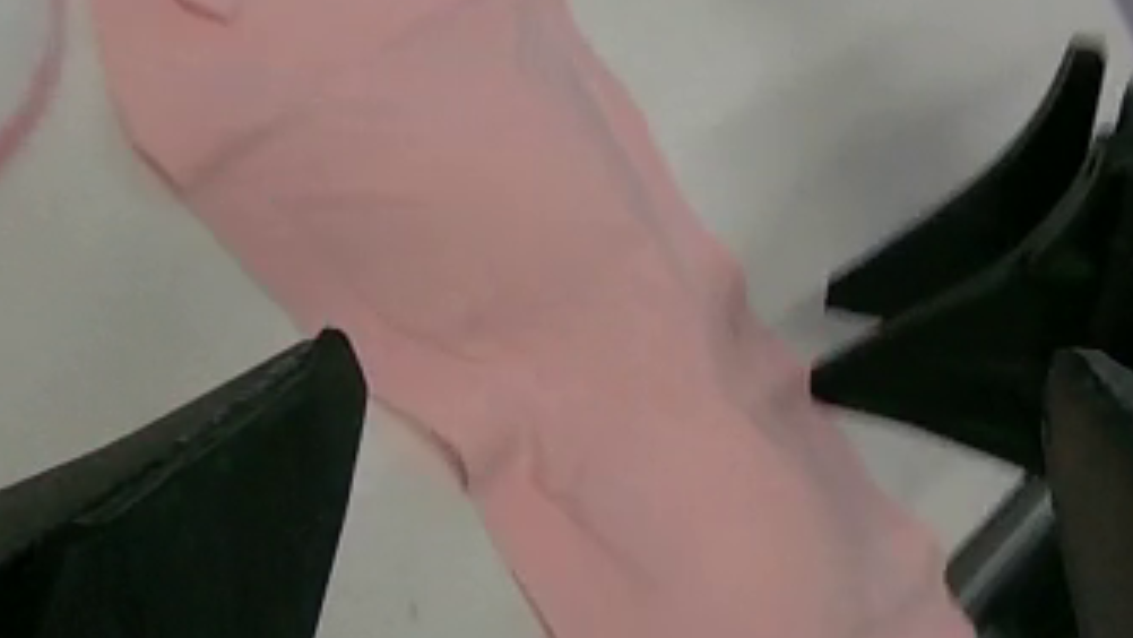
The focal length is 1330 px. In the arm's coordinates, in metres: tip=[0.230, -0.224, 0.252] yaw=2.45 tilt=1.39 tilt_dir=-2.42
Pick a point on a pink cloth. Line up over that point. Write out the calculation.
Pink cloth: pixel (344, 52)
Going straight down, the gripper lands at: (57, 608)
Offset right in the image ~ 0.045 m
Offset up in the image ~ 0.174 m
Image right, in the arm's axes = (cos(yaw), sin(yaw)) = (cos(2.45), sin(2.45)) = (-0.770, 0.638)
Image up, in the arm's axes = (-sin(yaw), cos(yaw)) = (-0.638, -0.770)
Move = offset right * image right + offset up * image up = 0.045 * (-0.770, 0.638) + 0.174 * (-0.638, -0.770) = (-0.146, -0.105) m
Target = tip + move = (0.230, -0.224) + (-0.146, -0.105) = (0.084, -0.329) m
Distance to move = sqrt((-0.146)**2 + (-0.105)**2) = 0.180 m
Lined up before moving (within 0.02 m)? 0.180 >= 0.02, so no
